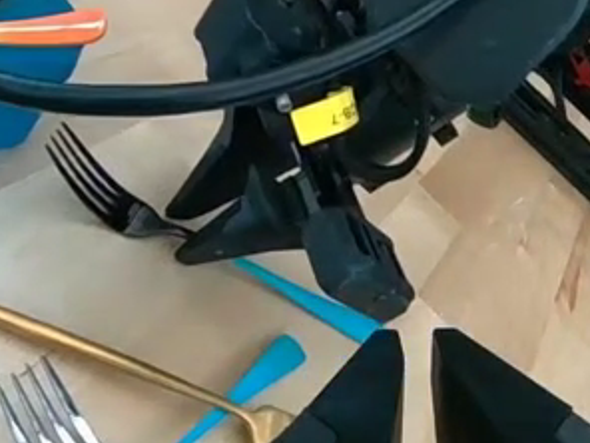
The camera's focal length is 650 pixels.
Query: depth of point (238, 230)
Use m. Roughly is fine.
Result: 0.31 meters
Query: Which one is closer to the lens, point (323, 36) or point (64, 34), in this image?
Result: point (323, 36)
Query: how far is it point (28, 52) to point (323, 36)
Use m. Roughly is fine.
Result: 0.13 meters
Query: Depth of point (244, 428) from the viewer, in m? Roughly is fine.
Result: 0.29 meters
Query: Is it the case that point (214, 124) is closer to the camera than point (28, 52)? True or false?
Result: false
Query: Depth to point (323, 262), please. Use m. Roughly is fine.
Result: 0.26 meters
